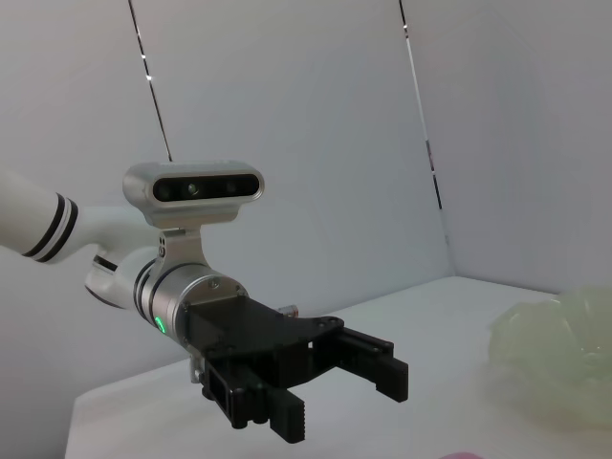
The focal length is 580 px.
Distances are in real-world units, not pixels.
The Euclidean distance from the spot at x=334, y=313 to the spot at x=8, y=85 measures 0.548 m.
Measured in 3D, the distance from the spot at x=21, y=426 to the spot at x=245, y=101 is 0.542 m.
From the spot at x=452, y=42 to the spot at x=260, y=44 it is 0.271 m.
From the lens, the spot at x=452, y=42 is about 0.808 m away.
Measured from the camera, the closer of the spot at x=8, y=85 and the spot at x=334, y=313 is the spot at x=8, y=85.
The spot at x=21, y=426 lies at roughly 0.790 m from the camera.
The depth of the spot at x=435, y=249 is 0.948 m.
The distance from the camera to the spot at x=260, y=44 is 0.841 m.
